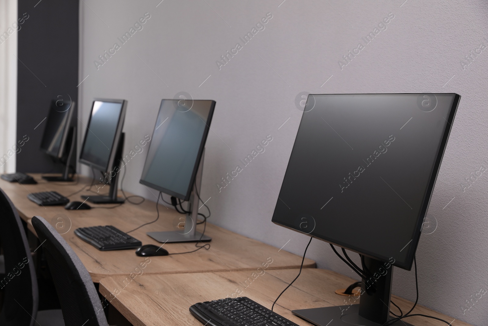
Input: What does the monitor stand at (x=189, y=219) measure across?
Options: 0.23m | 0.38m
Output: 0.23m
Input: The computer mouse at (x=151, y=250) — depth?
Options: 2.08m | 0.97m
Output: 2.08m
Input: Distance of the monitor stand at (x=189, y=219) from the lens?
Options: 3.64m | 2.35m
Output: 2.35m
